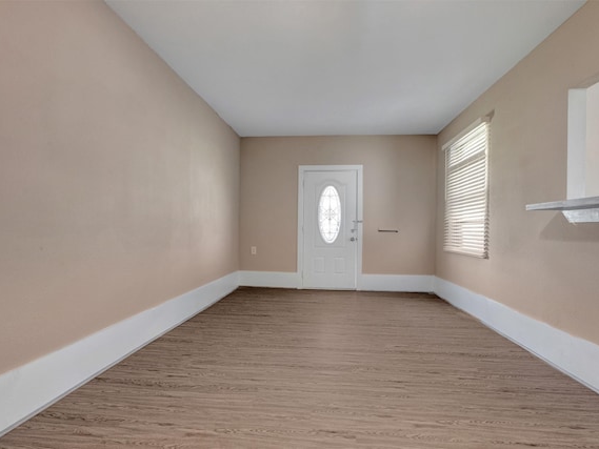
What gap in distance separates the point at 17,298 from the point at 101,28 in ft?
5.85

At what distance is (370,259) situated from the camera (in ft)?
16.3

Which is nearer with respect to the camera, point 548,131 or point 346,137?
point 548,131

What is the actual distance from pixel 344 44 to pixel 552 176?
1923mm

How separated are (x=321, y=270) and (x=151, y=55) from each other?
373 cm

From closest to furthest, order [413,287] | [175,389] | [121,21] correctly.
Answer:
[175,389] → [121,21] → [413,287]

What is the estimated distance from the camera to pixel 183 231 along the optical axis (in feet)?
10.5

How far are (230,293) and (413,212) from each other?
3.20 metres

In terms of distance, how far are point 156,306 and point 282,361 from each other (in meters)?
1.28

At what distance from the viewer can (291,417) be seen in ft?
5.17

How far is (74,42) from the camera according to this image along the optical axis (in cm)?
182

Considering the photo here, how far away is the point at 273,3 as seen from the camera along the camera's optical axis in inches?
79.0

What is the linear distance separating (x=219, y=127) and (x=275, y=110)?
0.87 metres

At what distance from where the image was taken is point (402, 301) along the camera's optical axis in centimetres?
423

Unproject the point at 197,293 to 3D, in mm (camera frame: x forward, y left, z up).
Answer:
(3514, 1197, -817)

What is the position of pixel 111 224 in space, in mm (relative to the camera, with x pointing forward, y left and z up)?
(2140, 1345, -1)

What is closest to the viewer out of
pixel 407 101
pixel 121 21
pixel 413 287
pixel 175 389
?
pixel 175 389

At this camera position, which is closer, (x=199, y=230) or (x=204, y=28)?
(x=204, y=28)

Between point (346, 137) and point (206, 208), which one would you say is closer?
point (206, 208)

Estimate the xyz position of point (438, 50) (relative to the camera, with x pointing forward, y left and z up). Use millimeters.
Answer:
(2526, -1175, 1466)

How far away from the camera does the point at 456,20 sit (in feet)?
7.07

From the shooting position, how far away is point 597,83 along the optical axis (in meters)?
2.08

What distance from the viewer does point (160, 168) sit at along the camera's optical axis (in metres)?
2.76
